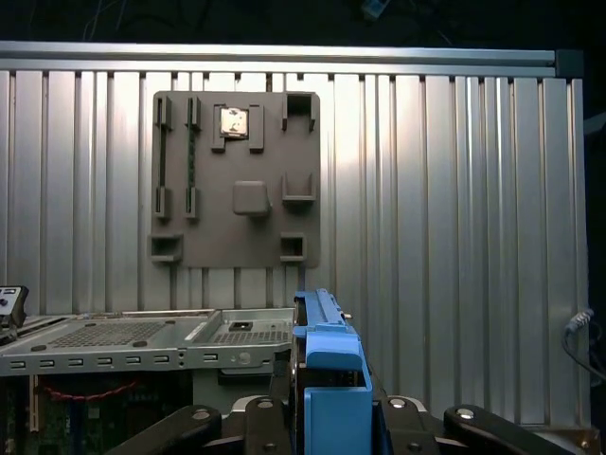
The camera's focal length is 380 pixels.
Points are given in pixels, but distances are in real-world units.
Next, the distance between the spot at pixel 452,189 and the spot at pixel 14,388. The distance from the spot at pixel 452,189 to the spot at pixel 14,388 is 580 millimeters.
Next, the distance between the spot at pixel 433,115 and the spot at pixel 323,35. The distance from the spot at pixel 433,115 to the spot at pixel 323,35 is 1009 millimeters.
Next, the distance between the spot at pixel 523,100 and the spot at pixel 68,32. The distance from the spot at pixel 523,100 to the spot at pixel 68,32 is 1476 millimeters.
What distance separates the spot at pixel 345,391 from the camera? Looking through the camera, the spot at pixel 345,391 is about 111 millimeters away.
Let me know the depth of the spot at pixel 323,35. The distance between the lens and the spot at pixel 323,35 is 1326 millimeters.
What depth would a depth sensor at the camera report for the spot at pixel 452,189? The spot at pixel 452,189 lies at roughly 483 millimeters from the camera.
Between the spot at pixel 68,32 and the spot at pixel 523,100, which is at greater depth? Ranking the spot at pixel 68,32 and the spot at pixel 523,100 by depth, the farther comes out as the spot at pixel 68,32.
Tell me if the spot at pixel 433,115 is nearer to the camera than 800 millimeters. Yes
